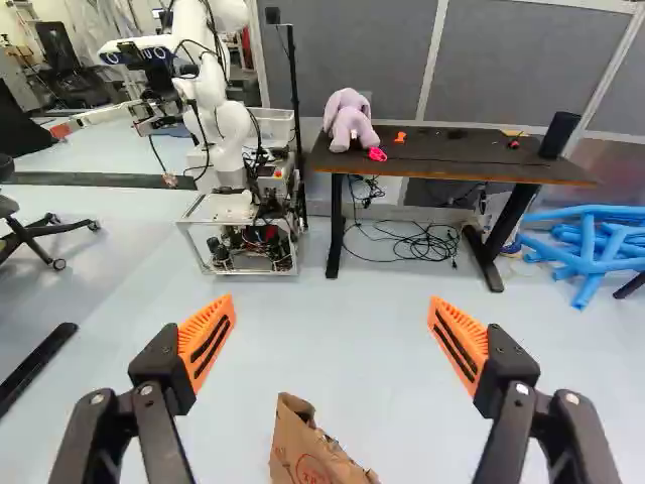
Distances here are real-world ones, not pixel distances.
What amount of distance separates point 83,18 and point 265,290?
6.32 m

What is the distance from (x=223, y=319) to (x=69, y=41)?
6989 mm

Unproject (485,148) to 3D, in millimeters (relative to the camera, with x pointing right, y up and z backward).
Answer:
(650, 434, -1018)

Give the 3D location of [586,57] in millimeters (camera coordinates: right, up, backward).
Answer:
(1144, 870, -1026)

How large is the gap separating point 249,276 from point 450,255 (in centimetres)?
115.4

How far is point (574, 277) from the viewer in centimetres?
128.6

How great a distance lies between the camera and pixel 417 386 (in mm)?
895

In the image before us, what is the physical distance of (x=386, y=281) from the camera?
1.26 metres

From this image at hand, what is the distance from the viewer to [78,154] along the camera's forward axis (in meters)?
2.58

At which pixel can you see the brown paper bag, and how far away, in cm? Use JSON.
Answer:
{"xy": [309, 450], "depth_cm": 55.6}

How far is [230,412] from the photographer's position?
32.62 inches

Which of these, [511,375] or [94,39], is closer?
[511,375]

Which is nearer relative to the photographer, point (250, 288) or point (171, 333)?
point (171, 333)

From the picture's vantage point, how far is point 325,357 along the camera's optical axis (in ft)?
3.19

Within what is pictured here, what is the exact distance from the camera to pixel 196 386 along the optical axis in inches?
4.95

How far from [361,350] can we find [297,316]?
0.32 meters

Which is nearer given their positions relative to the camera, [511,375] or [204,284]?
[511,375]

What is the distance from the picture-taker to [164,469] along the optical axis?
3.03 inches
